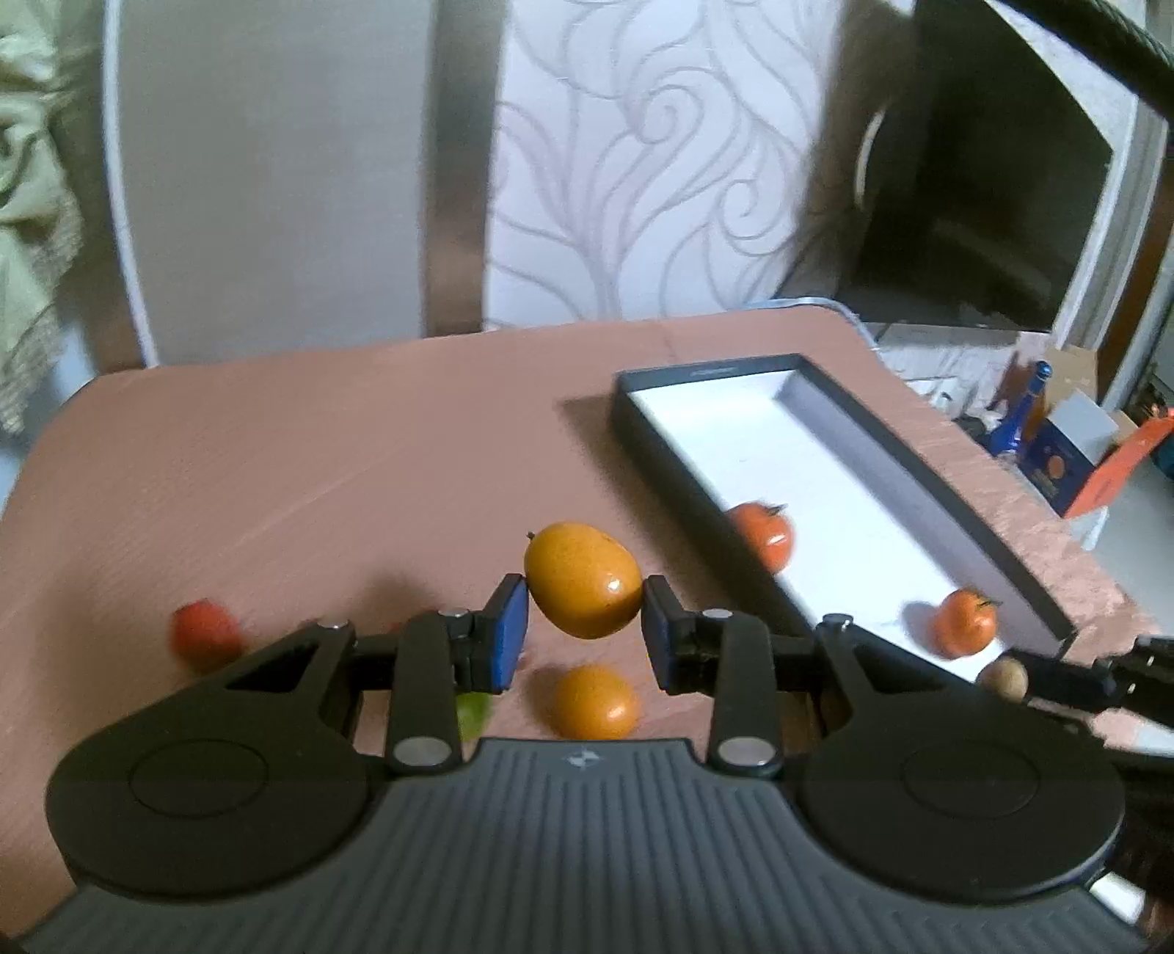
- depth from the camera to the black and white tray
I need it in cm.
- 31.6 centimeters.
